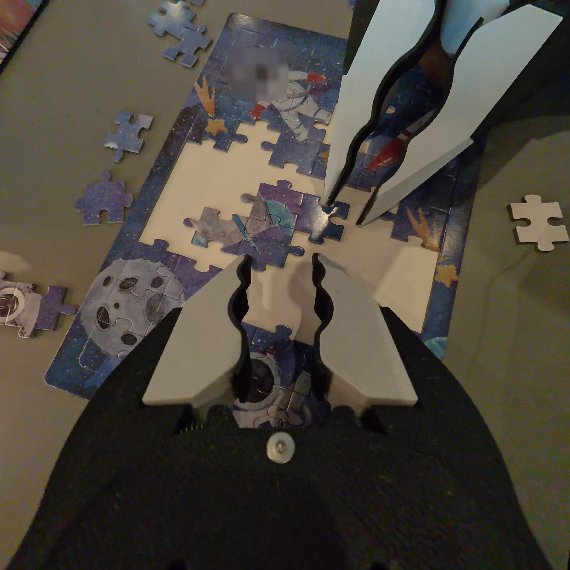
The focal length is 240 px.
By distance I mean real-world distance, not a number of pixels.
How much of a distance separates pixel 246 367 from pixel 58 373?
141 millimetres

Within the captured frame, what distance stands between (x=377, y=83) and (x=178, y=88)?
15.2 cm

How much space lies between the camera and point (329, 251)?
0.154 m

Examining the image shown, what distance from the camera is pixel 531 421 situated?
0.432 ft

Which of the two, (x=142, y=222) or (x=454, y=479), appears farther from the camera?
(x=142, y=222)

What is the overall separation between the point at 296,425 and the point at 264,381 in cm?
2.9

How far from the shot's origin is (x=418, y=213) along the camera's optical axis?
0.158 m

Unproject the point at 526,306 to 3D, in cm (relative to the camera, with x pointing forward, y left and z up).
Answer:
(14.5, -14.6, -1.3)

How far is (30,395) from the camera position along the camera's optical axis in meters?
0.138

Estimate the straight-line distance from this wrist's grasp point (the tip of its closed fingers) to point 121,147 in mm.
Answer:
145

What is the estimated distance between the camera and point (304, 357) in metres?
0.140

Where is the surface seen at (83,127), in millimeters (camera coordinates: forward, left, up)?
(176, 148, 116)

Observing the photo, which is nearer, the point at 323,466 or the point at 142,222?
the point at 323,466

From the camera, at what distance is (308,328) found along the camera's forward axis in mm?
144

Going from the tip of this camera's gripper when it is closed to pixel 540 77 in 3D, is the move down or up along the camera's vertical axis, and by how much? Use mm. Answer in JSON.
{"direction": "up", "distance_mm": 67}

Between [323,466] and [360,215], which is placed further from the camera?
[360,215]

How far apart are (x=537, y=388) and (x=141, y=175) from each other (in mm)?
281

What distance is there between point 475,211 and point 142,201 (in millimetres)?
223

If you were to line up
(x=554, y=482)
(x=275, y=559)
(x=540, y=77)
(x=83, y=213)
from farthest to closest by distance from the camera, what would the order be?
(x=83, y=213), (x=554, y=482), (x=540, y=77), (x=275, y=559)

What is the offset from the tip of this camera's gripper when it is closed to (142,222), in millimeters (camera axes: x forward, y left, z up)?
(7, 95, 27)

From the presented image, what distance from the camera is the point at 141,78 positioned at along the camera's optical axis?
0.185 m

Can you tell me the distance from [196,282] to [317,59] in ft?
0.639

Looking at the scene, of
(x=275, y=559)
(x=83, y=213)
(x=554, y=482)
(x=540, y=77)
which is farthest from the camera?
(x=83, y=213)

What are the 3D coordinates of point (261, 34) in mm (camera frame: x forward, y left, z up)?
(192, 19, 200)

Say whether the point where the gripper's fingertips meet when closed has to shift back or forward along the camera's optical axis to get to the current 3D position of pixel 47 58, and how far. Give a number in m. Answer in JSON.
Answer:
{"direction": "forward", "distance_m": 0.037}

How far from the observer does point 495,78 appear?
98mm

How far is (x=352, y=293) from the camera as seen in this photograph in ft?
0.337
